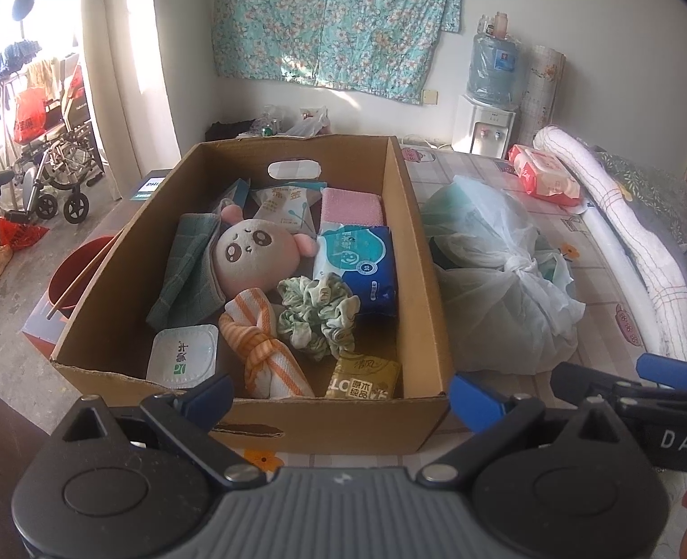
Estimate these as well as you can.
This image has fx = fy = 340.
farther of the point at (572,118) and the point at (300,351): The point at (572,118)
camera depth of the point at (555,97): 1498 millimeters
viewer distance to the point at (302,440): 233 millimeters
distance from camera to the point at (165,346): 267 millimeters
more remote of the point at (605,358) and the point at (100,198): The point at (100,198)
